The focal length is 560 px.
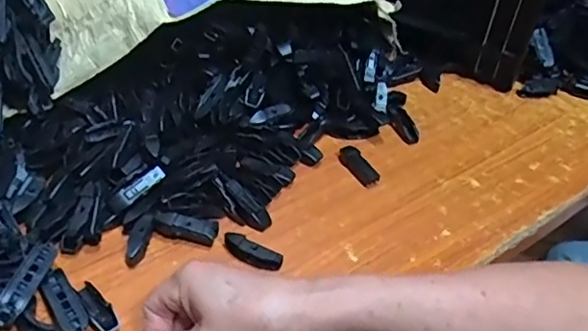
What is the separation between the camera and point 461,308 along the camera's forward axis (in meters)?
0.33

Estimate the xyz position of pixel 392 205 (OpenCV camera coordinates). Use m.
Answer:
(0.092, 0.037, 0.528)

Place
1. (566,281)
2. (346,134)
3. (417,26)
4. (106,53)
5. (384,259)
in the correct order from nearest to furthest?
(566,281), (384,259), (106,53), (346,134), (417,26)

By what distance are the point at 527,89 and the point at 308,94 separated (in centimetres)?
26.7

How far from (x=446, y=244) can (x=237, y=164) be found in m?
0.21

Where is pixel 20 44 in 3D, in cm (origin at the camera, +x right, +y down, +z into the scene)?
(-24.2, -10.7, 49.9)

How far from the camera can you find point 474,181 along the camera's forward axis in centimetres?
55.0

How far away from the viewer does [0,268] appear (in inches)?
16.62

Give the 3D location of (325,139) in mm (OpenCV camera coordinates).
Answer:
(33, -28, 588)

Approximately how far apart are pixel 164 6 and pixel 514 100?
406 millimetres

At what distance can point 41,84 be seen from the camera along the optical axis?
1.711 feet

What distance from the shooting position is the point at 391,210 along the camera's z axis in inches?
20.57

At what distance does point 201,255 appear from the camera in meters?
0.48

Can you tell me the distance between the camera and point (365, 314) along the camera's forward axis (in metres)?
0.34

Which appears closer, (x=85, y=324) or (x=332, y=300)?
(x=332, y=300)

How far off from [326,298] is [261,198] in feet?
0.61

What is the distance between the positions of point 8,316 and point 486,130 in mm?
487

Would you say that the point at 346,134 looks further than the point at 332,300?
Yes

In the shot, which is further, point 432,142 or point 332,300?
point 432,142

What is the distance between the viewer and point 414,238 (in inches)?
19.55

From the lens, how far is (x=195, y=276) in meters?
0.36

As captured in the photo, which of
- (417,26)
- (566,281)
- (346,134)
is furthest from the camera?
(417,26)

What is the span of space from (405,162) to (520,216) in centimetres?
11.9
